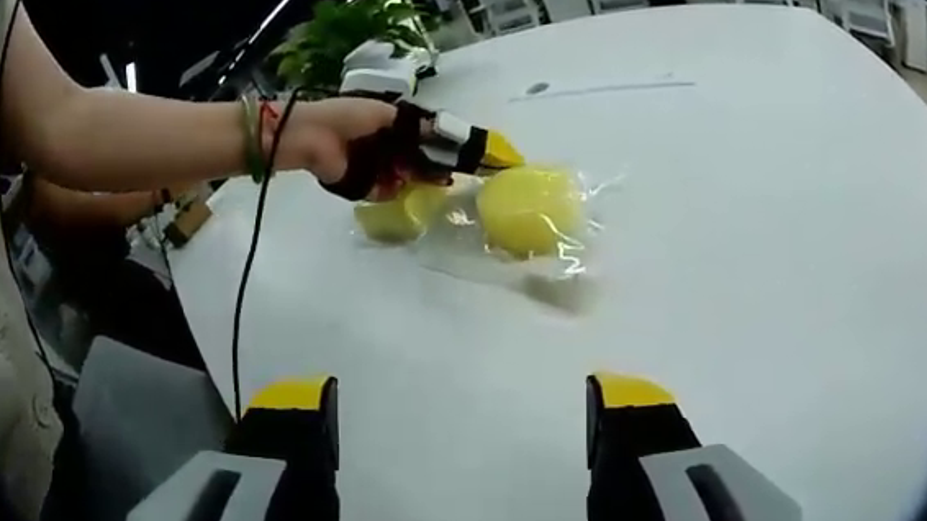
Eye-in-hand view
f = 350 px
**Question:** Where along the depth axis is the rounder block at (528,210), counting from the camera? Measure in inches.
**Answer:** about 9.8 inches

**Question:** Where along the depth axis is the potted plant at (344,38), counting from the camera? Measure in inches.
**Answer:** about 26.3 inches

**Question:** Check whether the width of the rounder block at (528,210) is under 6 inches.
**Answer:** yes

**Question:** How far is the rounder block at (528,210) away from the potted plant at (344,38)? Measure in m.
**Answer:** about 0.669 metres

